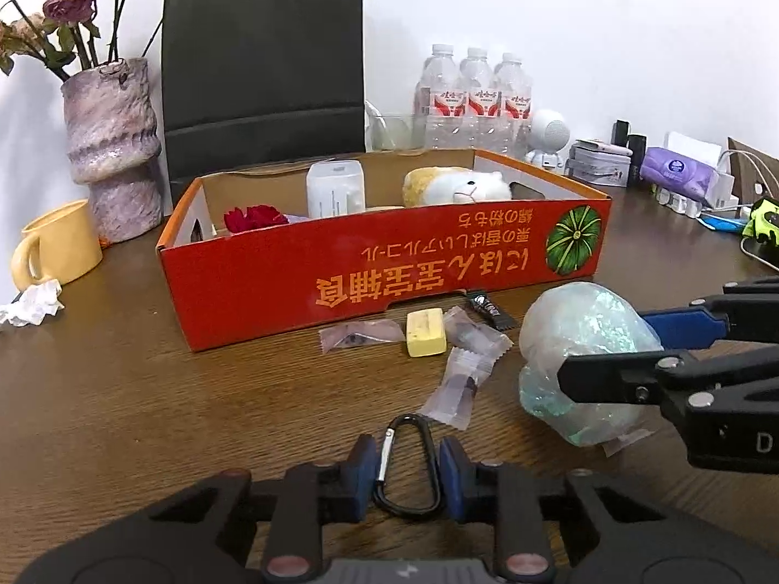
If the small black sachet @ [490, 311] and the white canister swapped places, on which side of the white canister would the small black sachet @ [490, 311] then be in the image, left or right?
left

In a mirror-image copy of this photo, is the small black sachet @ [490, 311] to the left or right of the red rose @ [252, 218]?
left

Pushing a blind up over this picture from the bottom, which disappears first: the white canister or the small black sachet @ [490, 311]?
the small black sachet

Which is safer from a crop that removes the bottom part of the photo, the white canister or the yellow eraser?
the white canister

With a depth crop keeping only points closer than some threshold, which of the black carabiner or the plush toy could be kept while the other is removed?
the black carabiner

